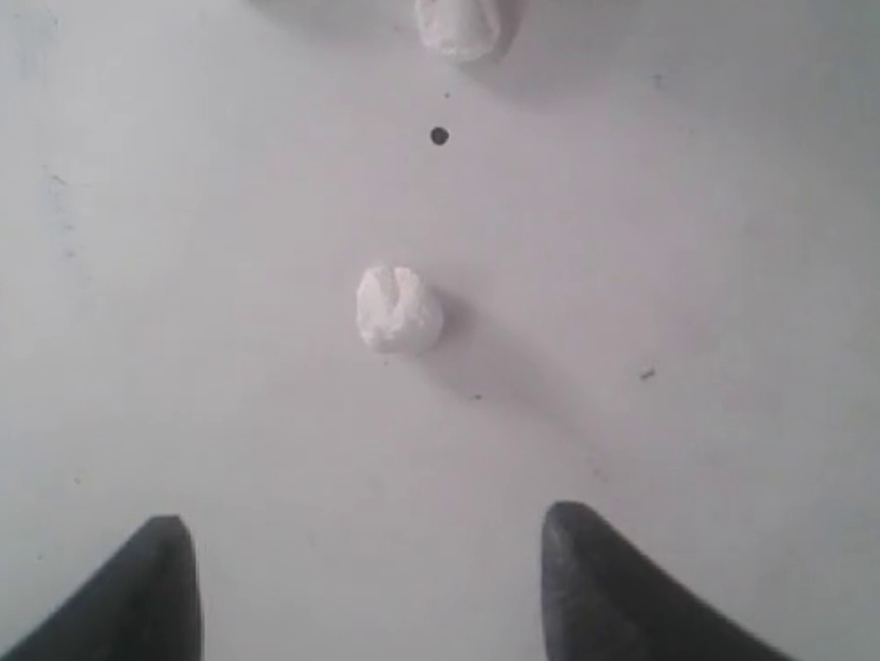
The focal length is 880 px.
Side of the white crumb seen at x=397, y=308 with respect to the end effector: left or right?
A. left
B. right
B. right

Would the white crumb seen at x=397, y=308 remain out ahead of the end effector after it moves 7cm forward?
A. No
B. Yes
B. Yes

